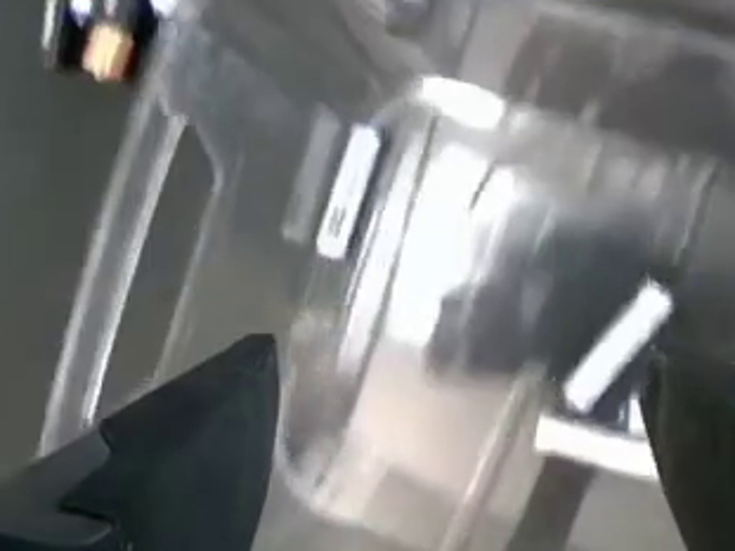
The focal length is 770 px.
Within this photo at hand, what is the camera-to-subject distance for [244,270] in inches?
10.51

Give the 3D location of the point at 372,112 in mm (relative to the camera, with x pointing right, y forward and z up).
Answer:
(2, 253, 54)

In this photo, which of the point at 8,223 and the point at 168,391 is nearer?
the point at 168,391

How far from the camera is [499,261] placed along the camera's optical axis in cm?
24.3

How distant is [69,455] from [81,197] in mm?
231

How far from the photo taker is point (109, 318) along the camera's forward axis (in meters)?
0.283

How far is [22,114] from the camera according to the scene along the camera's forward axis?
290 millimetres

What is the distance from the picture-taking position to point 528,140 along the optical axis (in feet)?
0.786

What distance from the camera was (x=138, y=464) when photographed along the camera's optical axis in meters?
0.069

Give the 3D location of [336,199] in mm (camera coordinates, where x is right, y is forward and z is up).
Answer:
(-10, 248, 25)

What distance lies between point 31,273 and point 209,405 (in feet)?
0.776

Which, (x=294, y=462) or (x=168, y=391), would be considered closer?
(x=168, y=391)

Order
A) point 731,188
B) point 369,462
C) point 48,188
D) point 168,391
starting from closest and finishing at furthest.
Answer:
point 168,391, point 731,188, point 369,462, point 48,188

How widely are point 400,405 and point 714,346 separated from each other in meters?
0.099

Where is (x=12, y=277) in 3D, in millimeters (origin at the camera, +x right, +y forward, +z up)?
(-134, 293, -1)

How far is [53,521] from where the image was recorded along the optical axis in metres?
0.059

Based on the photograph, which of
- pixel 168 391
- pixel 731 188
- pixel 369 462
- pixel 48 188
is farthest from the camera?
pixel 48 188

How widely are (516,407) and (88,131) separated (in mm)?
182

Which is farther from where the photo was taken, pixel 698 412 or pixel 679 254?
pixel 679 254

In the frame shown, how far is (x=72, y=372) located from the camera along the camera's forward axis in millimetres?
288

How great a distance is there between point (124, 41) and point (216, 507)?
0.223m

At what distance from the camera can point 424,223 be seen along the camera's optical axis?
0.249 m

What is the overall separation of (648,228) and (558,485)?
0.085 metres
